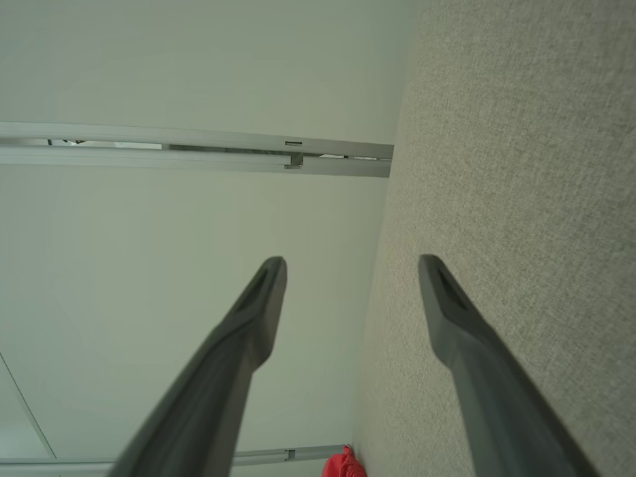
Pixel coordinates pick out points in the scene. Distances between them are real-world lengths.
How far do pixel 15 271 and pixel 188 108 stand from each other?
52.8 centimetres

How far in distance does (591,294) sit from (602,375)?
2.9cm

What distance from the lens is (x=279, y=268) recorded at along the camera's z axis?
10.3 centimetres

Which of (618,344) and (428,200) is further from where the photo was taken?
(428,200)

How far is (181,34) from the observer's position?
0.561 metres

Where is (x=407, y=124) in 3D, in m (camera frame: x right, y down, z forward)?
(0.087, -0.110, 0.316)

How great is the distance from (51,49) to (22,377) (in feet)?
2.554

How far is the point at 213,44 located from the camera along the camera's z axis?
57.1 cm

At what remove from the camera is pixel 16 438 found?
948 mm

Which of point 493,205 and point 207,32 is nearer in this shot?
point 493,205

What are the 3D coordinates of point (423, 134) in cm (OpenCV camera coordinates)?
(8.7, -8.5, 26.8)

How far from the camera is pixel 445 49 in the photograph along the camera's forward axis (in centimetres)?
23.5

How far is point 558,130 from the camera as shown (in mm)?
132

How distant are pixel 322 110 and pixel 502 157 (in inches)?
19.87

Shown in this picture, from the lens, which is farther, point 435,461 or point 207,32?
point 207,32

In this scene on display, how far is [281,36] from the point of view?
0.570 metres

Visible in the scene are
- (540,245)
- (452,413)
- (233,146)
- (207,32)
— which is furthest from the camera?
(233,146)

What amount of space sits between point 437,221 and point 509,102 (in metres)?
0.094

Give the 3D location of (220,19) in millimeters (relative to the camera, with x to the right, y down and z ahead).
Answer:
(-160, -362, 555)

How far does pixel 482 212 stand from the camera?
0.180 meters

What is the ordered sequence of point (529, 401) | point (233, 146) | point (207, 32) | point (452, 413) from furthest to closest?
point (233, 146) > point (207, 32) > point (452, 413) > point (529, 401)

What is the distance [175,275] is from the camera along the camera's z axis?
2.464 ft

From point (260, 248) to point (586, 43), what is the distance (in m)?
0.660
